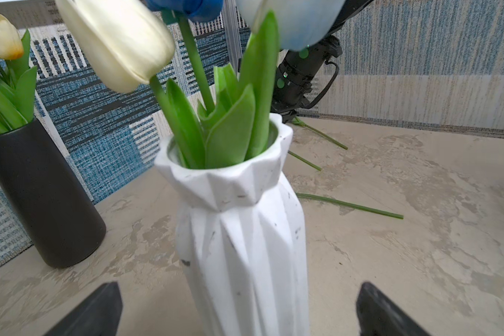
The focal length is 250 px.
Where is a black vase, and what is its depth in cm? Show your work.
Pixel: (63, 224)
Endpoints: (8, 132), (84, 258)
Span in pixels = sqrt((84 - 8)^2 + (258 - 132)^2) = 147 px
Real span: about 20.9 cm
Distance from the camera = focal length * real span / span in pixels = 250 * 20.9 / 147 = 35.5 cm
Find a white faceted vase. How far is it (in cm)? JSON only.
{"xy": [241, 242], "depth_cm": 11.8}
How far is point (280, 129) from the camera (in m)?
0.128
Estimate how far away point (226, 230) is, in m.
0.117
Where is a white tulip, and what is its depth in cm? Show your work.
Pixel: (125, 39)
Endpoints: (83, 50), (143, 3)
Span in pixels = sqrt((143 - 83)^2 + (50 - 3)^2) = 76 px
Real span: about 2.8 cm
Distance from the camera = focal length * real span / span in pixels = 250 * 2.8 / 76 = 9.2 cm
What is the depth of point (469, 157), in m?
0.461
